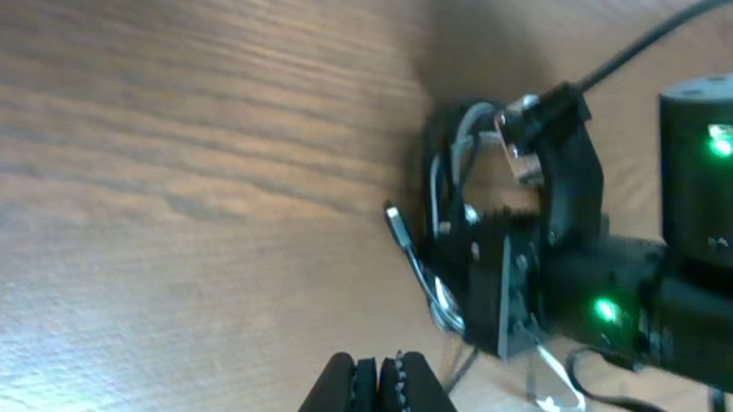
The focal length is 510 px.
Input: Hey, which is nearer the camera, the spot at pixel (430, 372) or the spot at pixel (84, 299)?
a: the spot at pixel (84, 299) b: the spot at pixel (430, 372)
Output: b
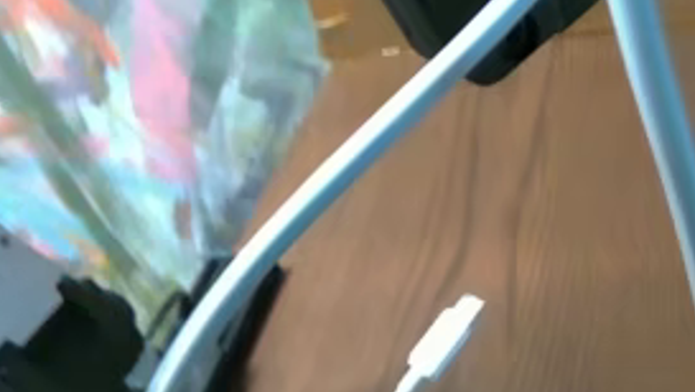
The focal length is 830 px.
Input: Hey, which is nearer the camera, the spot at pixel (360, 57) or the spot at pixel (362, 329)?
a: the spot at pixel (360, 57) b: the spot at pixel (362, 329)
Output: b
